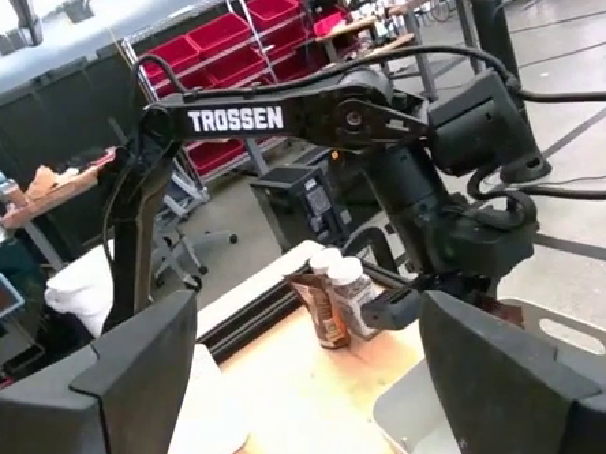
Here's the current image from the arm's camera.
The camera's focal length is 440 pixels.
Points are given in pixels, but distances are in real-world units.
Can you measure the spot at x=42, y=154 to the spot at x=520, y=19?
around 519 centimeters
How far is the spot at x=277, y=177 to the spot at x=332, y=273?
around 196 centimeters
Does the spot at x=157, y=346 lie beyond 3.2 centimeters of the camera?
yes
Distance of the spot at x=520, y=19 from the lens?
around 504 centimeters
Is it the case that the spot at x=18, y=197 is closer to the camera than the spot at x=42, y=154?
yes
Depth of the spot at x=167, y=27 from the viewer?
around 437 centimeters
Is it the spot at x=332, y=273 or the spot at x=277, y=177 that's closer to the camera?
the spot at x=332, y=273
